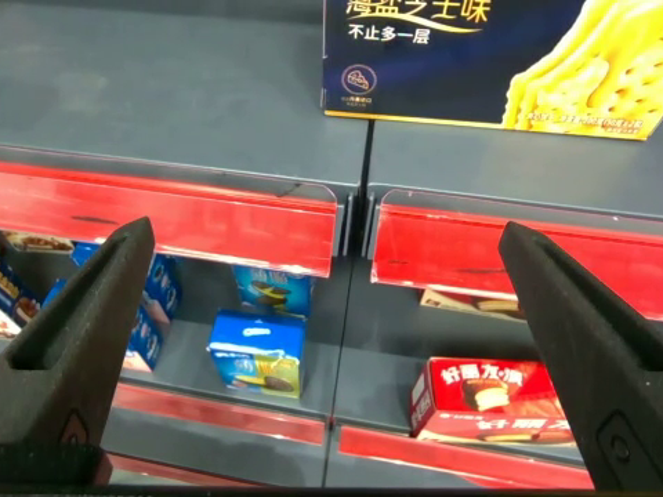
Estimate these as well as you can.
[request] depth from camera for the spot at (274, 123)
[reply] approx. 244 millimetres
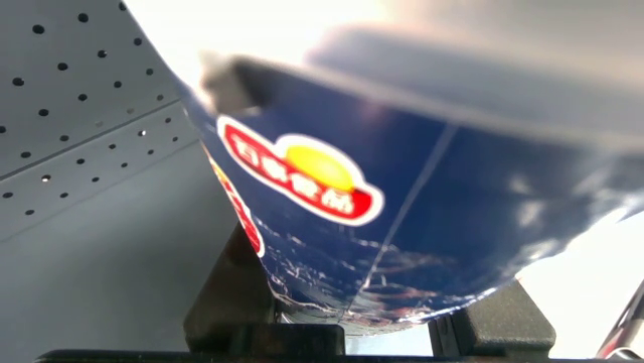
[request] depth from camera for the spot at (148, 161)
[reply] approx. 301 millimetres
